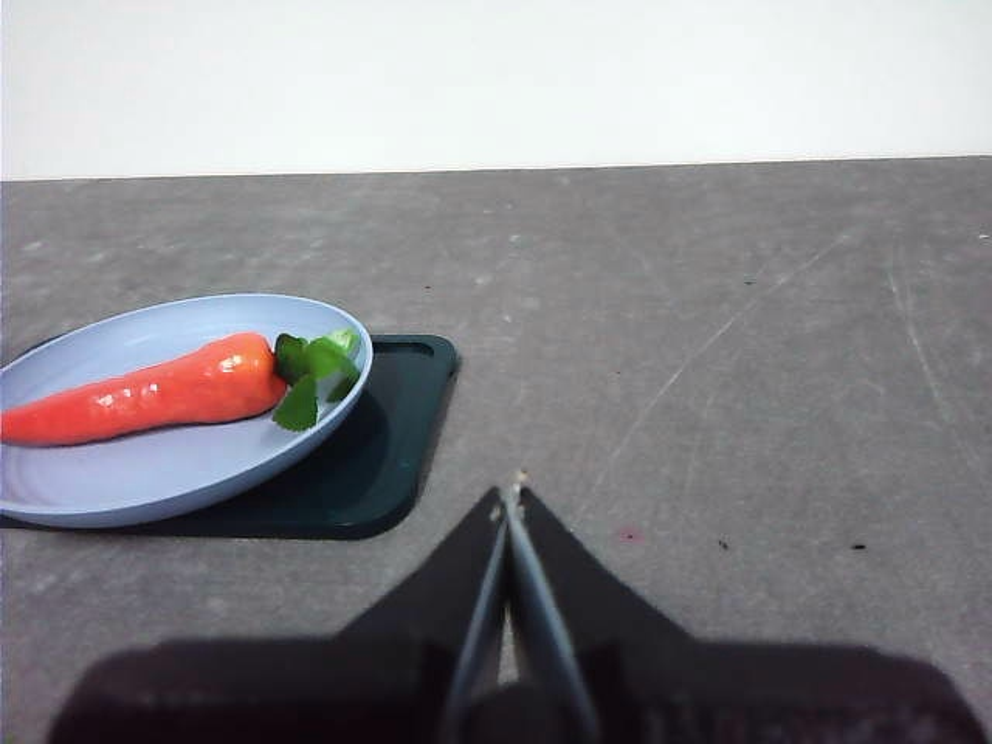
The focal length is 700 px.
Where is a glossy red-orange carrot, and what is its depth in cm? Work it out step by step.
Location: (225, 380)
Edges: (33, 444), (274, 364)
Size in pixels = sqrt((274 - 33)^2 + (444 - 364)^2) = 254 px
Physical size ≈ 11.9 cm
Depth = focal length * physical size / size in pixels = 700 * 11.9 / 254 = 32.8 cm
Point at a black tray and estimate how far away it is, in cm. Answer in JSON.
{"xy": [357, 484], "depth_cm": 31.7}
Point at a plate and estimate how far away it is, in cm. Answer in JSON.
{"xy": [160, 473], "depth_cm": 32.6}
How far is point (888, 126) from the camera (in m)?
0.681
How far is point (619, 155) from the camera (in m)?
0.721
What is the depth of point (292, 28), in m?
0.687
